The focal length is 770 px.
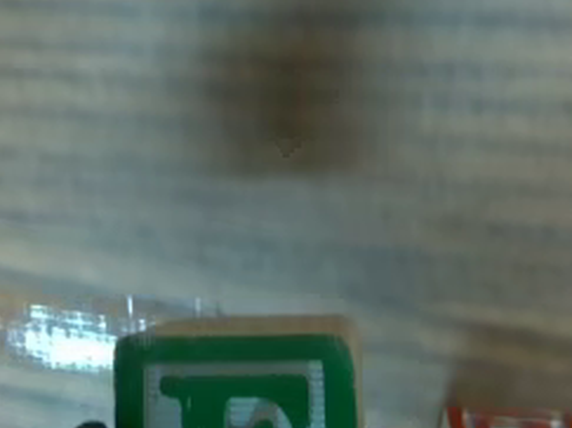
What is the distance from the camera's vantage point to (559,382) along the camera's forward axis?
17.3 centimetres

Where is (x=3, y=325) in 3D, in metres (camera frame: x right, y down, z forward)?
(-0.064, 0.025, 0.171)

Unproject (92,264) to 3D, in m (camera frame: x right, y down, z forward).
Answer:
(-0.042, 0.011, 0.165)

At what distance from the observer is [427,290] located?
166mm

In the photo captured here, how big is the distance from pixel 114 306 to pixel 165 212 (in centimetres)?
2.6

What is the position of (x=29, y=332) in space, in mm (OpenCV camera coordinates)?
(-58, 27, 172)

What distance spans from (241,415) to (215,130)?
7.6 cm

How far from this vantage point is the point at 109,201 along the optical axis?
6.30 inches

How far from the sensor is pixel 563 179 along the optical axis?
15.6 centimetres

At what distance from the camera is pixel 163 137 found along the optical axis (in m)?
0.155

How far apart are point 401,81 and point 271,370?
0.078 metres

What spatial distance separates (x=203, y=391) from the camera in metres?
0.090

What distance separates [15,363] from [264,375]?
0.105 metres

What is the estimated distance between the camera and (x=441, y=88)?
0.150m

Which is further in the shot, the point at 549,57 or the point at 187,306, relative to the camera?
the point at 187,306

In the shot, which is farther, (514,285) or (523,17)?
(514,285)

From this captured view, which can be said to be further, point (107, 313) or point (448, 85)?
point (107, 313)

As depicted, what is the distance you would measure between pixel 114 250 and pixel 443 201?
2.77 inches

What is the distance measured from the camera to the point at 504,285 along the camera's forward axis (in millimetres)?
165

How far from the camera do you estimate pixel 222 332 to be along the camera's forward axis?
9.2cm
